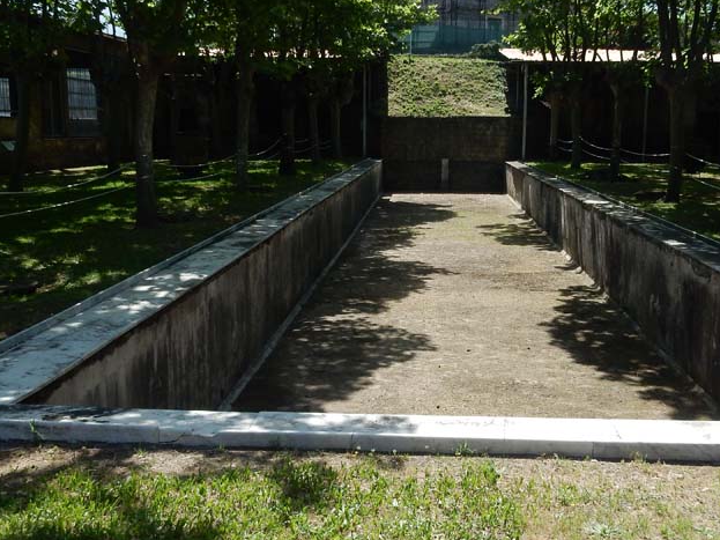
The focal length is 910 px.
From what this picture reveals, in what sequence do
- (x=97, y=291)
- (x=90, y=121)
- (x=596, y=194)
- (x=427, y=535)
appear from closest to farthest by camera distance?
(x=427, y=535) < (x=97, y=291) < (x=596, y=194) < (x=90, y=121)

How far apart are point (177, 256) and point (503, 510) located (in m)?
6.38

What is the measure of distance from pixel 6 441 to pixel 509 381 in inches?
206

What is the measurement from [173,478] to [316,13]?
51.7ft

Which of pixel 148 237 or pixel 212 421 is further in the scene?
pixel 148 237

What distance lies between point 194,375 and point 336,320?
4.00 meters

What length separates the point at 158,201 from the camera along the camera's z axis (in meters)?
15.9

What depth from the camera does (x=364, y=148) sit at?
31.1 metres

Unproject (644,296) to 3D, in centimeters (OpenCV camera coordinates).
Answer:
(339, 32, 1063)

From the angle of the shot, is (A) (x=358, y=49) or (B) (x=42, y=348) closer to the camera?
(B) (x=42, y=348)

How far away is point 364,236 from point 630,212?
689 cm

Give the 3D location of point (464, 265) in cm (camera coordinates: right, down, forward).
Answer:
(175, -8, 1514)

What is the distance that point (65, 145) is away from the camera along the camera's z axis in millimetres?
24715

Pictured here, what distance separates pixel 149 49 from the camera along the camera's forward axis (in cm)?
1233

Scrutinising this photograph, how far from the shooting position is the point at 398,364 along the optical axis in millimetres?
9214

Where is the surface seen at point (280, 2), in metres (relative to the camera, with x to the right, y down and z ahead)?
(-1.06, -3.56, 12.24)

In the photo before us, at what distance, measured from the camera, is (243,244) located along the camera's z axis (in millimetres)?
10176

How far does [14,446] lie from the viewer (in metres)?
4.42

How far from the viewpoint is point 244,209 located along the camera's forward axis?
1449 cm

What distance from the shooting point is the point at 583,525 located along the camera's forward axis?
353 centimetres

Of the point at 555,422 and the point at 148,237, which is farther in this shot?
the point at 148,237

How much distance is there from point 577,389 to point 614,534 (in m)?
5.10

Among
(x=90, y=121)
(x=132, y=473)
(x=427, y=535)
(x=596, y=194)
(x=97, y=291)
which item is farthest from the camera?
(x=90, y=121)
